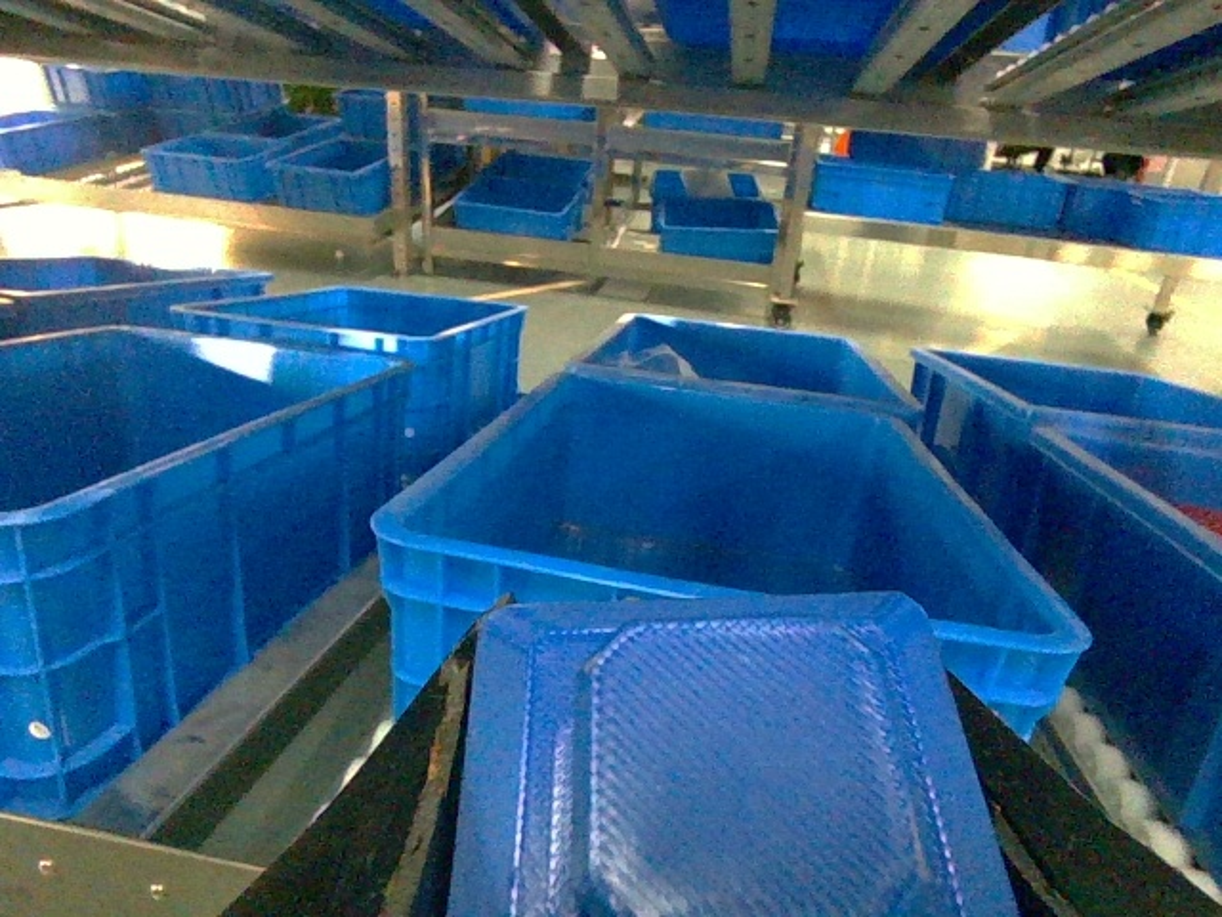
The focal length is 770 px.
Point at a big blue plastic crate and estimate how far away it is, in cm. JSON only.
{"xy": [621, 715], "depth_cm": 6.5}
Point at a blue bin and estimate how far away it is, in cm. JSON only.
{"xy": [566, 520], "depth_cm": 78.2}
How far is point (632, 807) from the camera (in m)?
0.062
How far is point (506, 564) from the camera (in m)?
0.337
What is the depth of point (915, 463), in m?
0.590
